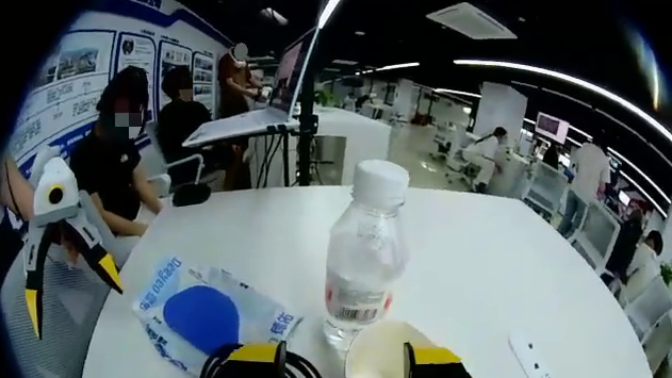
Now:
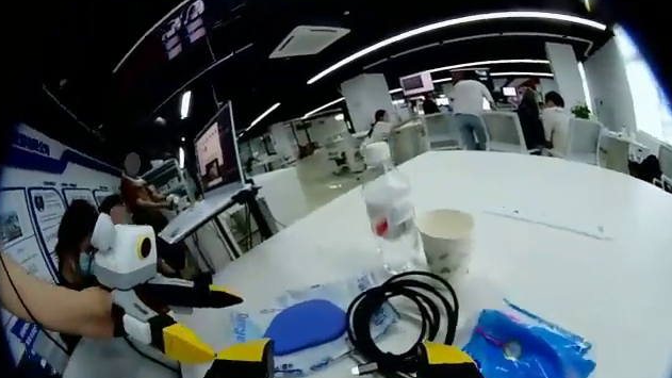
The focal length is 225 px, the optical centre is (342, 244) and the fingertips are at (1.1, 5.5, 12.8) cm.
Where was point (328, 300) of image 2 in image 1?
[237, 311]
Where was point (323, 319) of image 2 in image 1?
[215, 326]
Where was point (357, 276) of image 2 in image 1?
[285, 310]
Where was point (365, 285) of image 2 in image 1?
[278, 329]
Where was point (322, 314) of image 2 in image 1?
[219, 320]
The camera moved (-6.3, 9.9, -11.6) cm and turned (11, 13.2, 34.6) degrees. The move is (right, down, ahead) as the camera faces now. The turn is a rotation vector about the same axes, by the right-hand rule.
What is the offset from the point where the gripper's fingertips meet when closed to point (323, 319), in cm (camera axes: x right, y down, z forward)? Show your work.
Same point in image 1: (215, 326)
Lens distortion: too large to triangulate
Depth ~ 25.7 cm
Right of the camera ~ -2.4 cm
Down from the camera ~ 9.0 cm
From the fingertips = (right, down, depth) - fingertips = (-2.4, 9.0, 25.7) - (1.1, 5.5, 12.8) = (-3.5, 3.5, 12.9) cm
Would closing now pinch that exact spot? no
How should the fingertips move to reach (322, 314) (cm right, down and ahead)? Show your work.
Same point in image 1: (219, 320)
Lens distortion: too large to triangulate
Depth ~ 26.4 cm
Right of the camera ~ -2.5 cm
Down from the camera ~ 8.6 cm
From the fingertips = (right, down, depth) - fingertips = (-2.5, 8.6, 26.4) - (1.1, 5.5, 12.8) = (-3.6, 3.1, 13.6) cm
Would closing now pinch that exact spot? no
